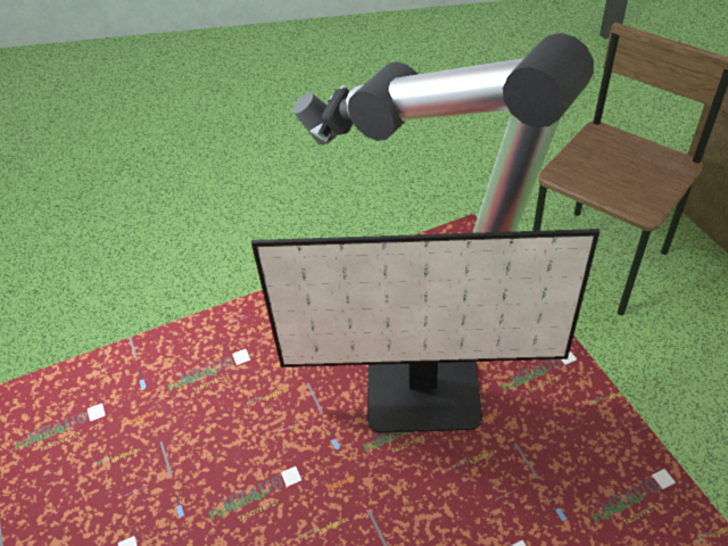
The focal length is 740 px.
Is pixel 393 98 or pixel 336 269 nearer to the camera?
pixel 336 269

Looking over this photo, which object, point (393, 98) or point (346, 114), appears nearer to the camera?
point (393, 98)

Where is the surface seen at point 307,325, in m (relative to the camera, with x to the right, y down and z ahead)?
(-0.098, 0.092, 1.296)

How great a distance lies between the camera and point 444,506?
130.2 centimetres

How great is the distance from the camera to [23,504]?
135.3 centimetres

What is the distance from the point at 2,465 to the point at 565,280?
1088mm

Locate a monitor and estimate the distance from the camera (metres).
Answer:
(424, 312), 1.266 metres

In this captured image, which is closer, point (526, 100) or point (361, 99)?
point (526, 100)

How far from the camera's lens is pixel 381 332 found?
1.31 meters

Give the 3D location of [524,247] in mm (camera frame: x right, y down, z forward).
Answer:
(251, -40, 1148)

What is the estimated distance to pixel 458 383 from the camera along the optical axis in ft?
4.79

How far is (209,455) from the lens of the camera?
4.587ft

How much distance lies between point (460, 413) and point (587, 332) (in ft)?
4.50

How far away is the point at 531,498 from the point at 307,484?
40.2cm

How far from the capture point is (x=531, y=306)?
1254 millimetres

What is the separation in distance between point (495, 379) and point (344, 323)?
0.37 m

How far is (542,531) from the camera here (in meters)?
1.26

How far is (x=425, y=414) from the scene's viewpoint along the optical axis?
1.42 metres
